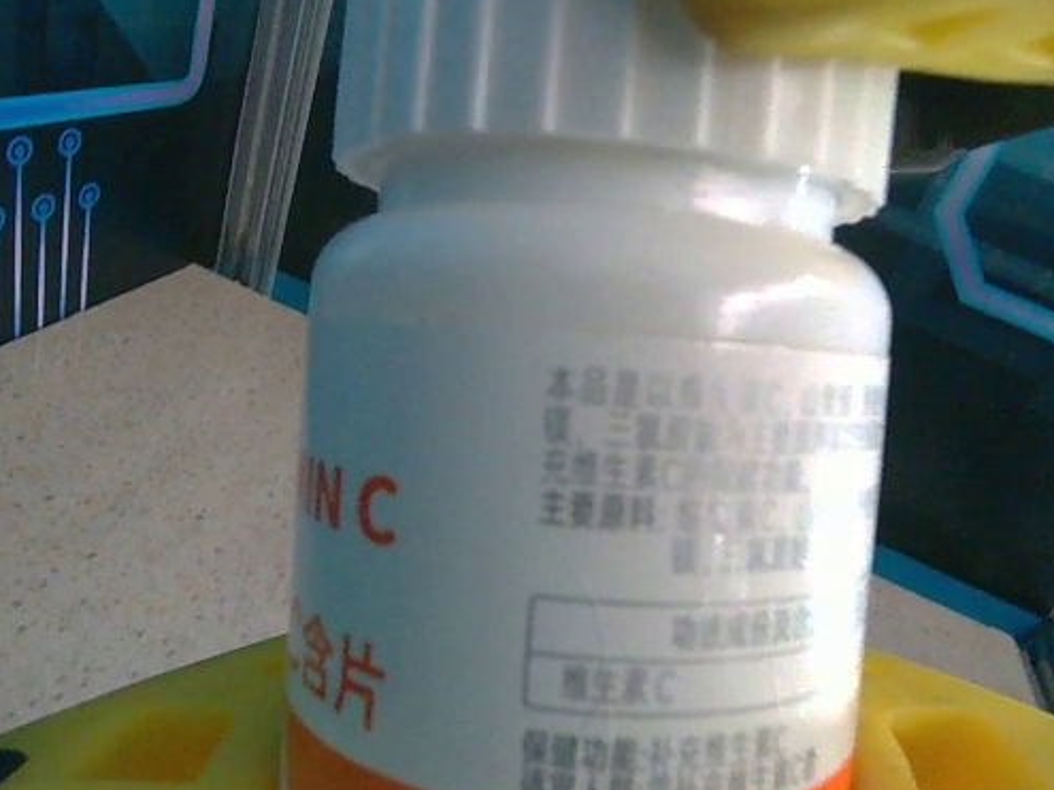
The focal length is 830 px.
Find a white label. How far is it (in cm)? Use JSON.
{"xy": [586, 554], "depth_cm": 5.2}
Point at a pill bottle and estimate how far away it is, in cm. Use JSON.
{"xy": [590, 463], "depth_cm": 5.2}
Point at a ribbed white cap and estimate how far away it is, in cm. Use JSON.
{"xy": [514, 11], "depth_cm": 5.3}
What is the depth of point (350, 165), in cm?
6.5
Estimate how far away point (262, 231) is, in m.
0.703
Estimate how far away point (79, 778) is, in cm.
6.1
